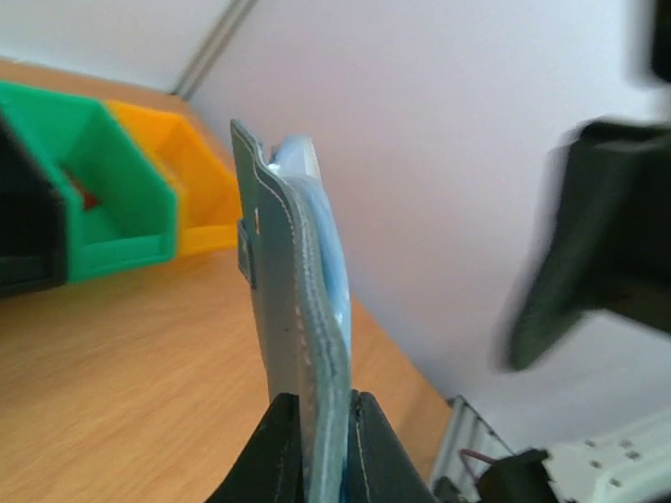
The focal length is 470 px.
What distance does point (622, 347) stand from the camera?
2.189 feet

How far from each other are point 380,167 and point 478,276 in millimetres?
226

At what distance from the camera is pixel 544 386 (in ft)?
2.352

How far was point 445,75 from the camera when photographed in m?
0.694

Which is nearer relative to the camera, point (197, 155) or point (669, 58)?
point (669, 58)

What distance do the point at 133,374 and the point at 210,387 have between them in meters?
0.074

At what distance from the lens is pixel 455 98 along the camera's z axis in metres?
0.693

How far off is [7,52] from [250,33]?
371 millimetres

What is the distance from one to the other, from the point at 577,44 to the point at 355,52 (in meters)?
0.311

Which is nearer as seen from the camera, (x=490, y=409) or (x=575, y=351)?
(x=575, y=351)

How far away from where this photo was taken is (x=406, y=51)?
71.1 cm

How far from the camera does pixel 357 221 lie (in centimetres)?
77.3

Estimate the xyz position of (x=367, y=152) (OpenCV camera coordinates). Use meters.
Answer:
(0.050, -0.157, 0.753)

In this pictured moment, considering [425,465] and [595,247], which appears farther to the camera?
[425,465]

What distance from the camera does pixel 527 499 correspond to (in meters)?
0.408

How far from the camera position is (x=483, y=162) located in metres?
0.692

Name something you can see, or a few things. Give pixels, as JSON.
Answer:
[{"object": "card holder", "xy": [302, 316]}]

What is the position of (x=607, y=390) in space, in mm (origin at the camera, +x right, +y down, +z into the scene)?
(391, 200, 686)
